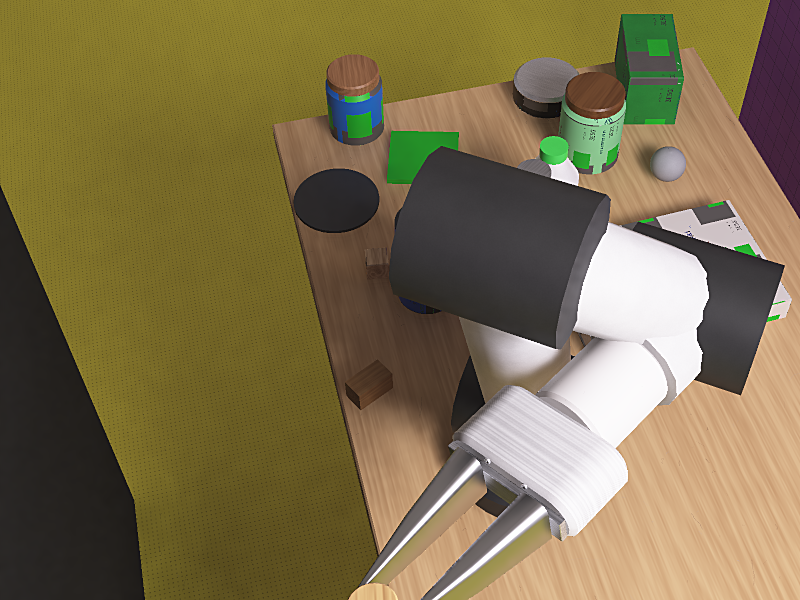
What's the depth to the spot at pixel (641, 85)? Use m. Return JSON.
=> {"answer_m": 1.41}
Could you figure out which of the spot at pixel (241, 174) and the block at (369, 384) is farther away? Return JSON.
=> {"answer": "spot at pixel (241, 174)"}
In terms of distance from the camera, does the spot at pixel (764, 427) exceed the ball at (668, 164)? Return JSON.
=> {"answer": false}
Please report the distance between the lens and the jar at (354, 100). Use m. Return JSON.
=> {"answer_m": 1.39}
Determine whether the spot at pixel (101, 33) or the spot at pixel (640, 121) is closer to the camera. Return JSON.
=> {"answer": "spot at pixel (640, 121)"}
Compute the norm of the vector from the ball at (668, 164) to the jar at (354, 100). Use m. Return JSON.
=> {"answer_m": 0.38}
